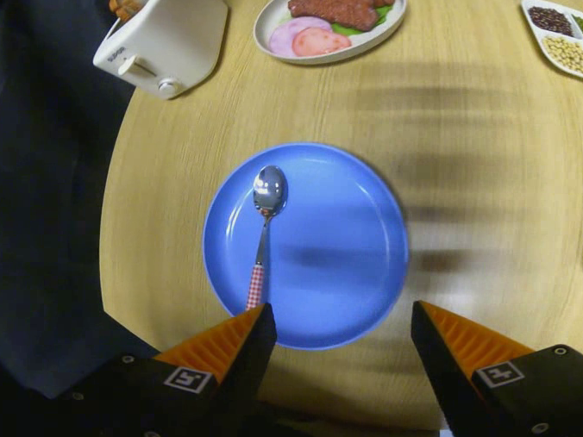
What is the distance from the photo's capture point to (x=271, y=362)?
0.287 m

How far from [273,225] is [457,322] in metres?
0.206

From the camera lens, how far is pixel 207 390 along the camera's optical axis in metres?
0.071

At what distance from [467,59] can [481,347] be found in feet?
0.978

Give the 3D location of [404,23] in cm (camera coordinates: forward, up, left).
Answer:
(23.7, 26.5, -12.3)

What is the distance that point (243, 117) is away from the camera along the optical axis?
1.058ft

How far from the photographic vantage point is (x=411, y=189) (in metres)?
0.229

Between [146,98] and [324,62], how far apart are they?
0.369 meters

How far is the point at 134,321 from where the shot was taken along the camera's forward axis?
0.422m

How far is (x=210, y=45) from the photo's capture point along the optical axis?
1.070 feet

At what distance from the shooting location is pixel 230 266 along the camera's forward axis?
0.984 feet

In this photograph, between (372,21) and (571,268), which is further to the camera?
(372,21)

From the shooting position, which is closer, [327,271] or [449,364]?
[449,364]

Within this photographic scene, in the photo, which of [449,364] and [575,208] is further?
[575,208]

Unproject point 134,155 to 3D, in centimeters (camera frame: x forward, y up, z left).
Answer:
(43.5, 11.8, 28.4)

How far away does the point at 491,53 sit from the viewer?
19.0 cm

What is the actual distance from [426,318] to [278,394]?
0.864 feet

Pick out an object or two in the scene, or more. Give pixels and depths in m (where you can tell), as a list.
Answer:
- blue plate (335,238): 0.252 m
- round wooden desk (472,161): 0.204 m
- spoon (268,209): 0.281 m
- white toaster (166,40): 0.261 m
- divided white dish (579,44)
